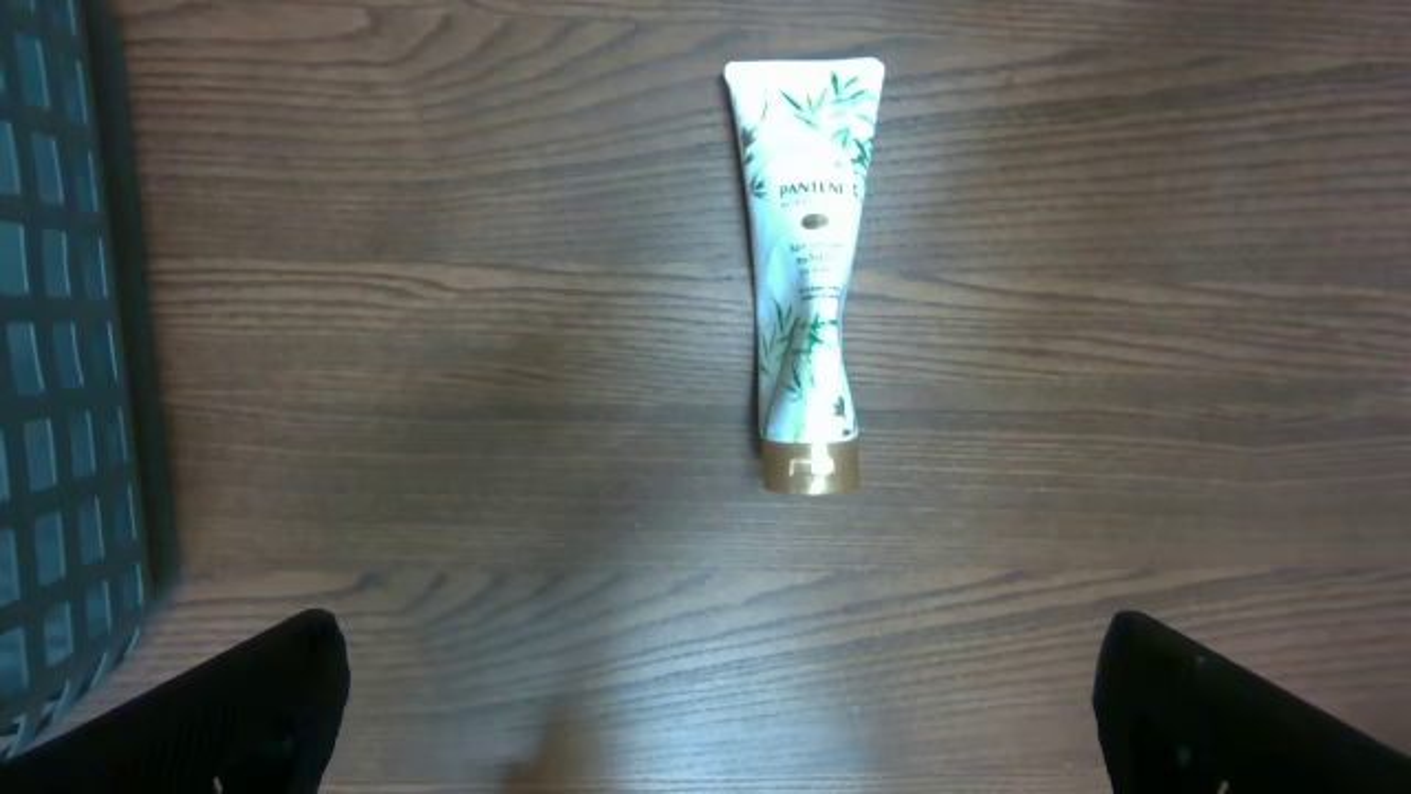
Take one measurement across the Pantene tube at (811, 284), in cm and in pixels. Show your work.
Physical size ≈ 20.9 cm
Edges: (804, 62), (818, 492)
Apparent size = √((818 − 804)² + (492 − 62)²) = 430 px
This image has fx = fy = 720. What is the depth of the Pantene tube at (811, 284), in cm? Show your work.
Depth = focal length × physical size ÷ apparent size = 720 × 20.9 ÷ 430 = 35.0 cm
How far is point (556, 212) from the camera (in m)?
0.364
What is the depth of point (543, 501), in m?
0.381
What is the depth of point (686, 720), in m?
0.400
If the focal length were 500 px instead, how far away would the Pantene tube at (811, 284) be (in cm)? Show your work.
Depth = focal length × physical size ÷ apparent size = 500 × 20.9 ÷ 430 = 24.3 cm
